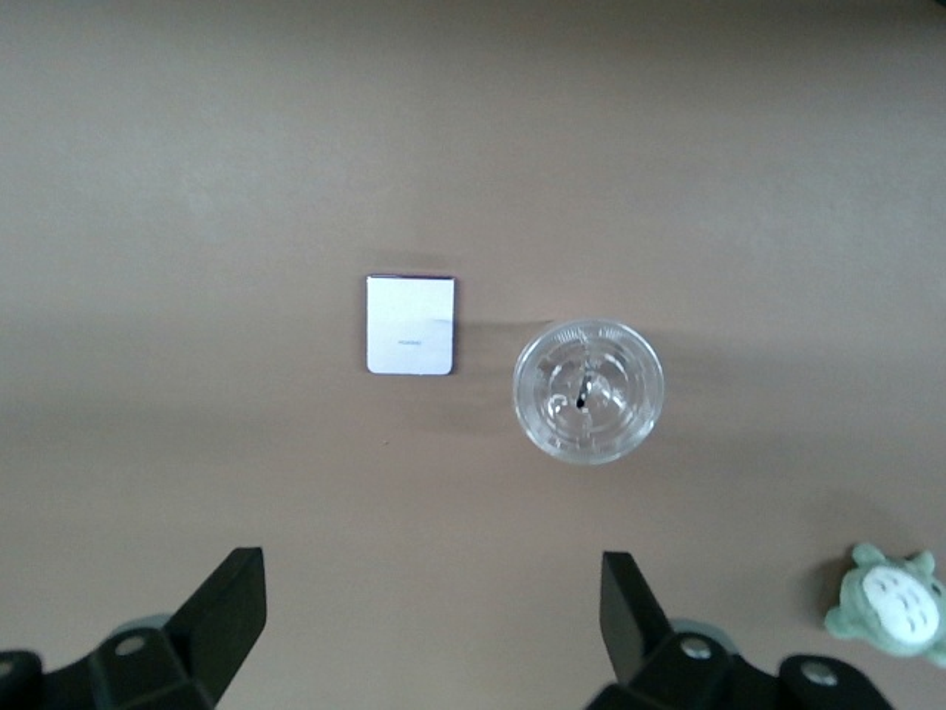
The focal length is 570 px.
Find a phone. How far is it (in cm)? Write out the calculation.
Position in the image: (411, 326)
Edges: (410, 275), (410, 374)
Span in the image = 374 - 275 = 99 px
Real span ≈ 8.7 cm
Depth = focal length × real span / span in the image = 570 × 8.7 / 99 = 50.1 cm
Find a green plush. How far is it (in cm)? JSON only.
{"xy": [887, 604], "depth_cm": 49.8}
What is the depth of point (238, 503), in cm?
54.7
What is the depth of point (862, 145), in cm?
48.3
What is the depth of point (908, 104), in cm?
47.7
